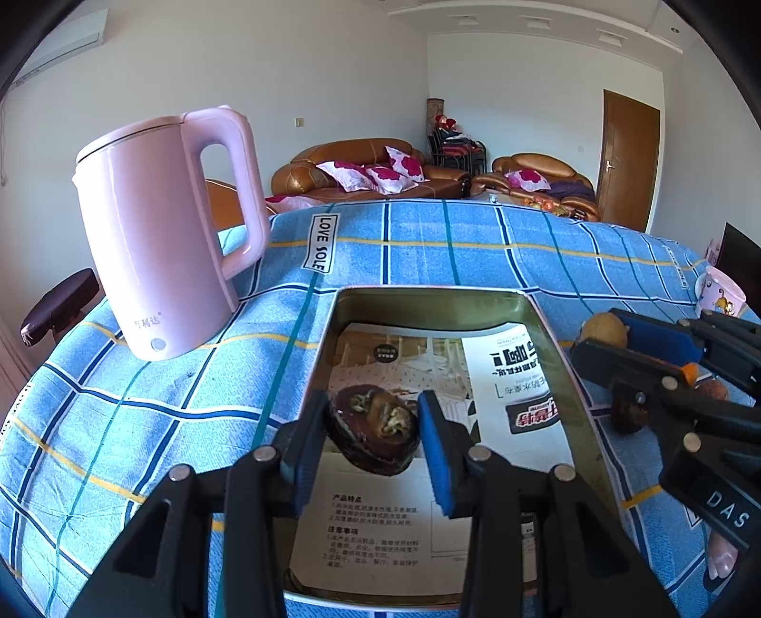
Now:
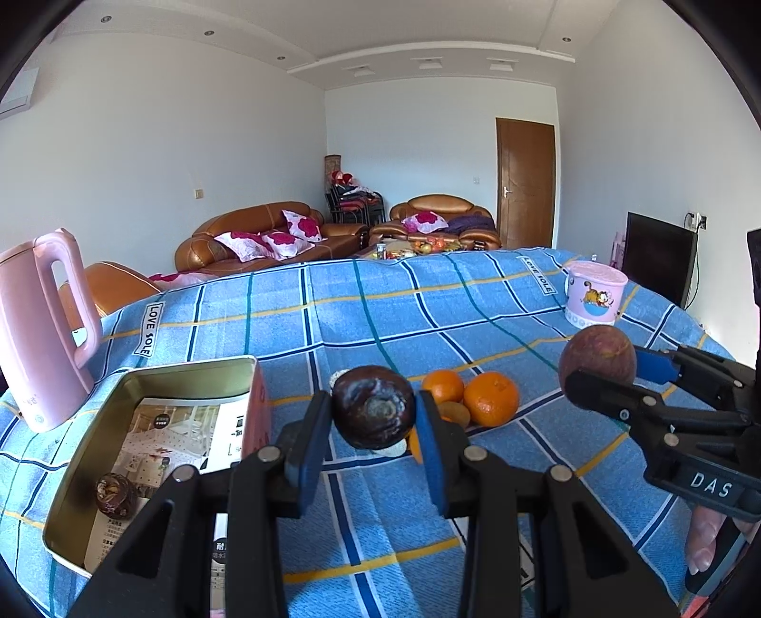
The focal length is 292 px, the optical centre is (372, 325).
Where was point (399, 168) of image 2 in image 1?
[504, 121]
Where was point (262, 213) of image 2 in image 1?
[365, 146]
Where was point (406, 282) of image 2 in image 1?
[589, 245]
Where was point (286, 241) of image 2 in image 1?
[391, 177]
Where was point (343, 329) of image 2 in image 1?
[549, 277]
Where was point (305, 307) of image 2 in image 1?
[508, 247]
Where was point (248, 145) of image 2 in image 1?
[350, 79]
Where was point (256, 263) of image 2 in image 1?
[361, 194]
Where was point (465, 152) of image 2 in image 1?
[572, 118]
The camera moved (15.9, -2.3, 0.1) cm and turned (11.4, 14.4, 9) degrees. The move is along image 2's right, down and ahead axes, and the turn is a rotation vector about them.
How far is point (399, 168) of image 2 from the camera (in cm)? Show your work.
Same point in image 1: (504, 121)
Lens distortion: too large to triangulate
Depth: about 382.5 cm
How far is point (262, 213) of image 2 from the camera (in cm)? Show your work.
Same point in image 1: (365, 146)
Lens distortion: too large to triangulate
Depth: about 271.7 cm
